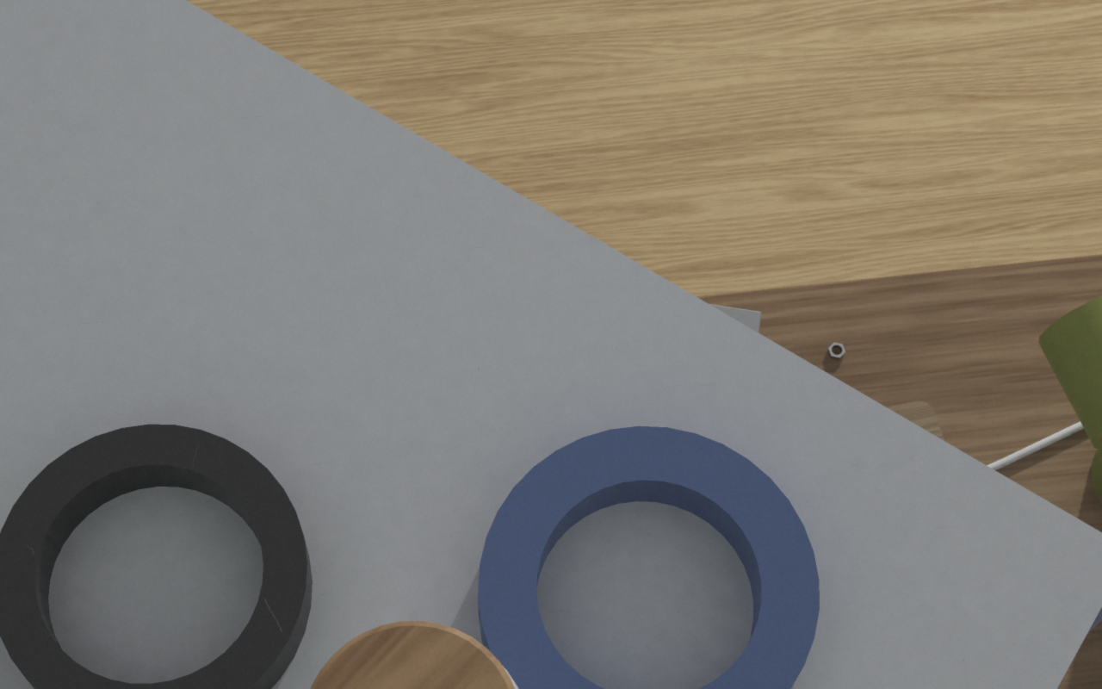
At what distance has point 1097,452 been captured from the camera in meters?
1.377

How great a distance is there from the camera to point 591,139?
7.534ft

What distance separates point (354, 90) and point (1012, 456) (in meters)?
1.105

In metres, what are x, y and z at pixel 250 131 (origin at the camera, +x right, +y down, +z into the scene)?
(-0.113, -0.080, 0.828)

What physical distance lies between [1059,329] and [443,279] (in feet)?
1.289

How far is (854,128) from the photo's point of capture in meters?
2.310

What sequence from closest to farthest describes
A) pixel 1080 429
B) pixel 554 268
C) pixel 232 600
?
pixel 232 600, pixel 554 268, pixel 1080 429

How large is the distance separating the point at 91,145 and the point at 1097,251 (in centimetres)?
161.7

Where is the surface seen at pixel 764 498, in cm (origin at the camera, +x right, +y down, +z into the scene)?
(7.3, 5.3, 75.5)

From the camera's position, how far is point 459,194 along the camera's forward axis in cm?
82.1

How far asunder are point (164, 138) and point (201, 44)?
0.137ft

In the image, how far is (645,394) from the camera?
0.793m

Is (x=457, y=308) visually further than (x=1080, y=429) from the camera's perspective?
No

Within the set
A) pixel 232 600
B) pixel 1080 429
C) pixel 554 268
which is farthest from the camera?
pixel 1080 429

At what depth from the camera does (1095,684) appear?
4.382 feet

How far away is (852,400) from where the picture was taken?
0.795 metres

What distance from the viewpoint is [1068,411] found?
1.401 meters

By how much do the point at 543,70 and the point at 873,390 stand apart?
99.9 centimetres

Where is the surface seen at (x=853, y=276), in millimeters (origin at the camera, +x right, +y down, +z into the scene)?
(309, -70, 2247)

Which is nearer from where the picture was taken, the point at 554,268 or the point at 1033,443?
the point at 554,268

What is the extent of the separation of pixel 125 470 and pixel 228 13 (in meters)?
1.646

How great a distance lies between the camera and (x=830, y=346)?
1.407 metres
